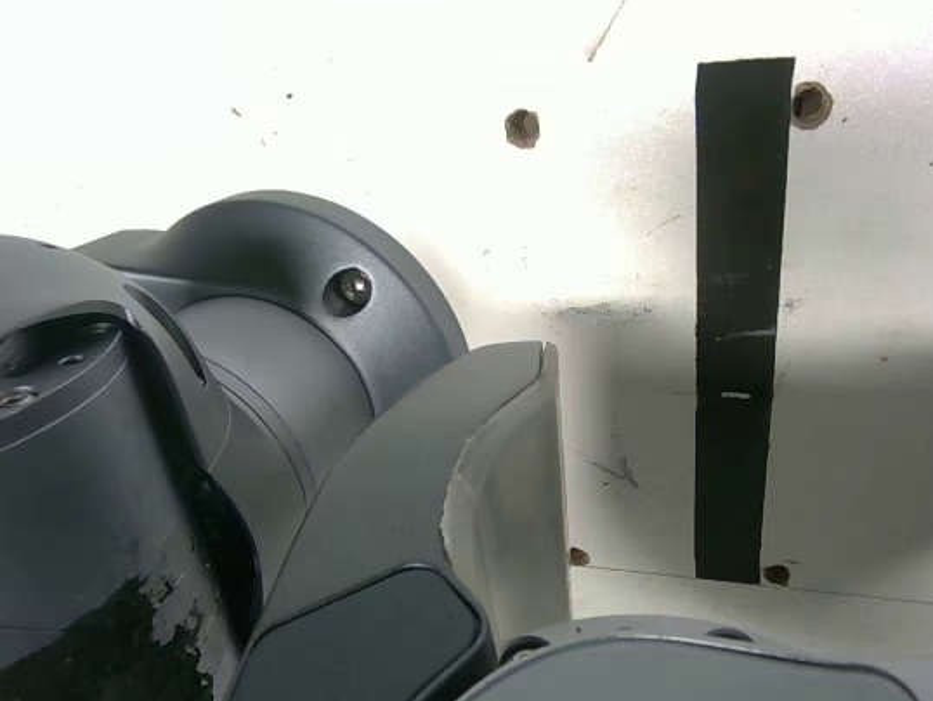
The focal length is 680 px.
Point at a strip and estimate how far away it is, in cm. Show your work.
Location: (737, 325)
Edge pixels: (696, 320), (778, 321)
Size in the image = sqrt((778 - 696)^2 + (321 - 320)^2) = 82 px
True size: about 2.0 cm
Distance = focal length * true size / size in the image = 680 * 2.0 / 82 = 16.6 cm
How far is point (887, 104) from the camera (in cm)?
14.0
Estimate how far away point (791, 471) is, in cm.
19.1
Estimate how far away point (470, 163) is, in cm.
16.8
